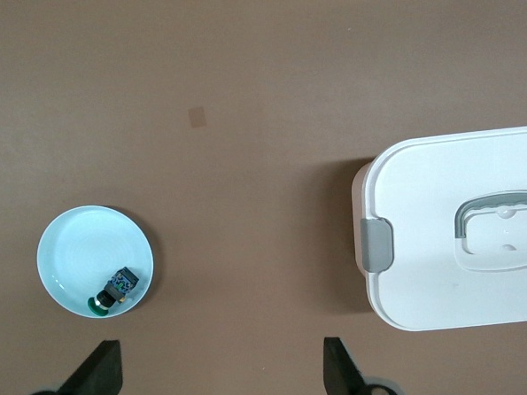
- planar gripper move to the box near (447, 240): right by 247mm; up by 13mm
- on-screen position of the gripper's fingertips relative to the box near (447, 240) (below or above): below
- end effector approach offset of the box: 240mm
